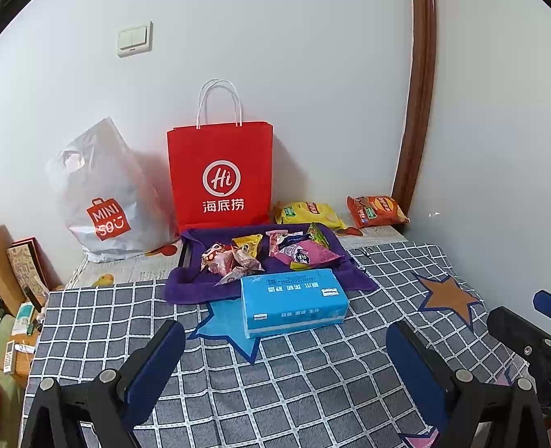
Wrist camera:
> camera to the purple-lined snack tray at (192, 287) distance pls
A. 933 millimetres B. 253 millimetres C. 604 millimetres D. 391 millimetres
D
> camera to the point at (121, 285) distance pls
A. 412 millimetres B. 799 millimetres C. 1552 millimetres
A
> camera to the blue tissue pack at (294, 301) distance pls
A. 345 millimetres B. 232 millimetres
A
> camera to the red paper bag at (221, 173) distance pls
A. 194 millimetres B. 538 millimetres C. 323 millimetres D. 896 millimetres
B
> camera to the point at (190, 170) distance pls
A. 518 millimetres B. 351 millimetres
A
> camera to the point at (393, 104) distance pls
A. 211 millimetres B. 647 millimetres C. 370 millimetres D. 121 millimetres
B
